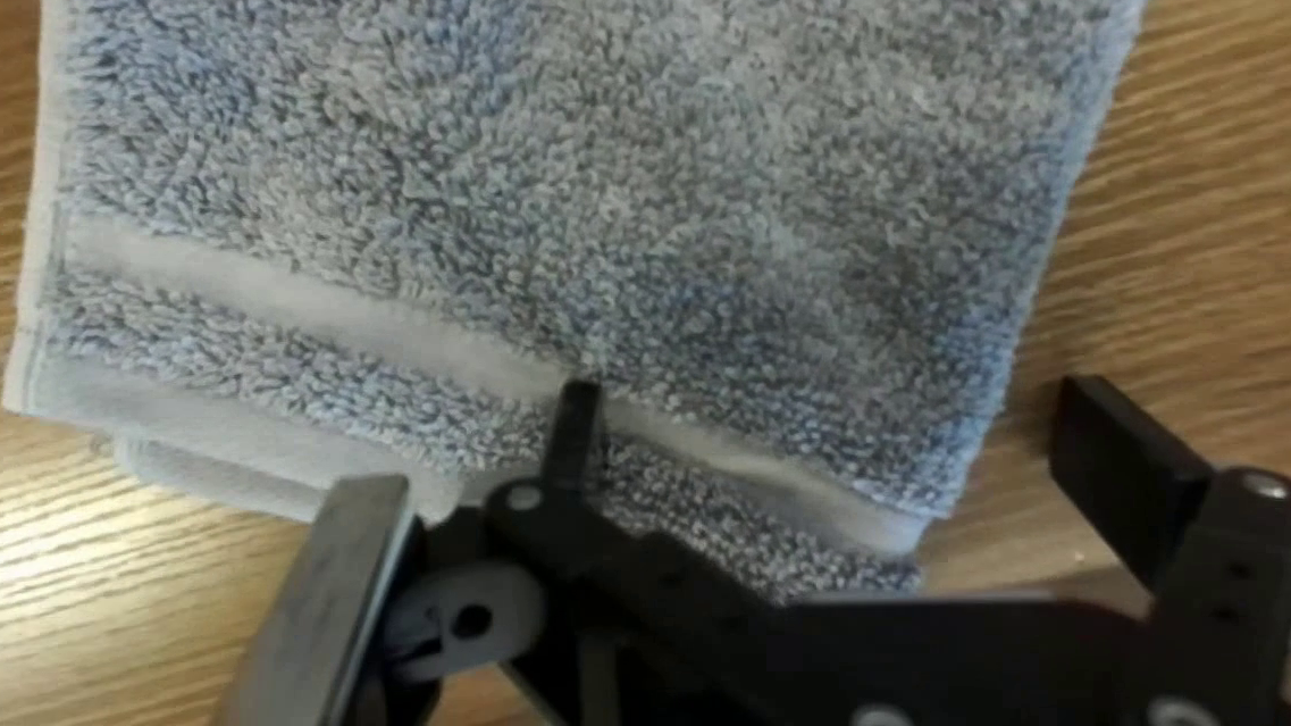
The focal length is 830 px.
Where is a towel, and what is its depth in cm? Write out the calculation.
Location: (474, 153)
Opposite edges: (25, 253), (1046, 253)
Size in pixels = 1046 - 25 = 1021 px
Actual size ≈ 19.1 cm
Depth = focal length × actual size / size in pixels = 830 × 19.1 / 1021 = 15.5 cm
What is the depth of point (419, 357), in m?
0.162
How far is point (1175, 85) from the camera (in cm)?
15.4
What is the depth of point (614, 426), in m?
0.164
